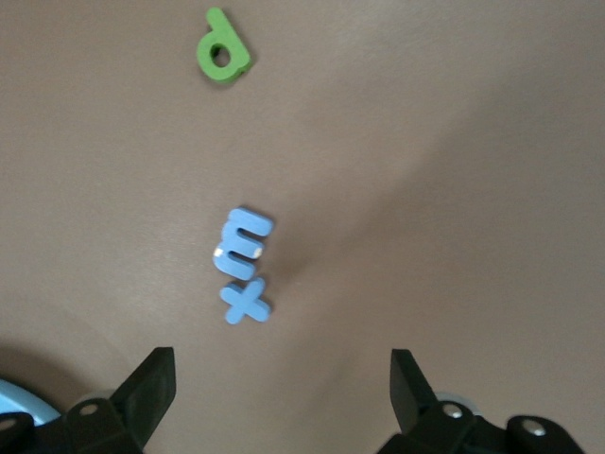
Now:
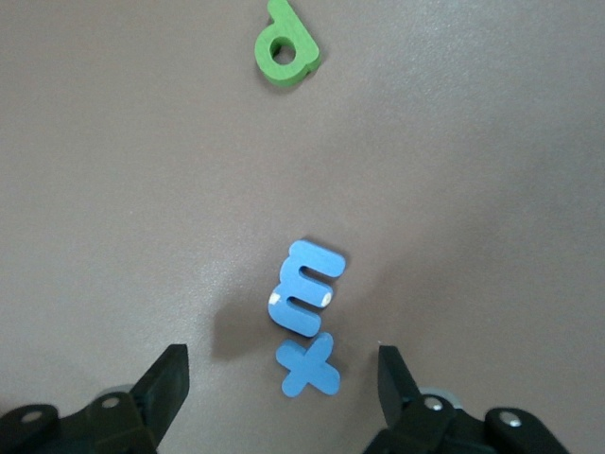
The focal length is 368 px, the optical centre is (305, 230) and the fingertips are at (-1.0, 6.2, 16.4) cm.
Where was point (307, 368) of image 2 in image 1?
[244, 303]
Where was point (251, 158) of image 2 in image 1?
[197, 141]
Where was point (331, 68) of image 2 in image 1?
[260, 69]
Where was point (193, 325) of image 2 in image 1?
[156, 274]
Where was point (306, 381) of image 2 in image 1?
[244, 313]
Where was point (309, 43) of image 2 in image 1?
[241, 50]
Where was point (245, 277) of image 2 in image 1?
[195, 236]
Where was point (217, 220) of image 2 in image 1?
[172, 191]
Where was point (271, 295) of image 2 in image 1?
[216, 250]
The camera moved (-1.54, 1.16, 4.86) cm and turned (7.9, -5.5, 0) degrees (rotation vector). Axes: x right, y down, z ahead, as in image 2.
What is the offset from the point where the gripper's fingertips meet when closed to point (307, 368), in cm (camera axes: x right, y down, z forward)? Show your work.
Same point in image 1: (244, 303)
Lens distortion: small
Corrected for the turn = (244, 303) rotated by (-7.9, 5.5, 0) degrees = (278, 356)
Shift in x = 278 - 307 = -29 px
Pixels from centre = 278 - 305 = -27 px
Depth = (focal length * move right - pixels from centre * move ahead) / shift = (368 * (-1.54) - (-27) * 4.86) / (-29) = (-566.72 - (-131.22)) / (-29) = -435.5 / (-29) = 15.0 cm
Right of the camera = (x - centre x) * depth / focal length = (307 - 305) * 15.0 / 368 = 0.1 cm
Down from the camera = (y - centre y) * depth / focal length = (368 - 230) * 15.0 / 368 = 5.6 cm
Offset = (right, down, depth) - fingertips = (0.1, 5.6, 15.0) - (-1.0, 6.2, 16.4) = (1.1, -0.6, -1.4) cm
Would the fingertips close on that exact spot? yes
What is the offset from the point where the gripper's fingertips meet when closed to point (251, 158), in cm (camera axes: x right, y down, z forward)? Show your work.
Same point in image 1: (197, 141)
Lens distortion: small
Corrected for the turn = (197, 141) rotated by (-7.9, 5.5, 0) degrees = (236, 195)
Shift in y = 195 - 158 = 37 px
Pixels from centre = 195 - 230 = -35 px
Depth = (focal length * move down - pixels from centre * move ahead) / shift = (368 * 1.16 - (-35) * 4.86) / 37 = (426.88 - (-170.1)) / 37 = 596.98 / 37 = 16.1 cm
Right of the camera = (x - centre x) * depth / focal length = (251 - 305) * 16.1 / 368 = -2.4 cm
Down from the camera = (y - centre y) * depth / focal length = (158 - 230) * 16.1 / 368 = -3.1 cm
Offset = (right, down, depth) - fingertips = (-2.4, -3.1, 16.1) - (-1.0, 6.2, 16.4) = (-1.4, -9.3, -0.3) cm
Would the fingertips close on that exact spot? no
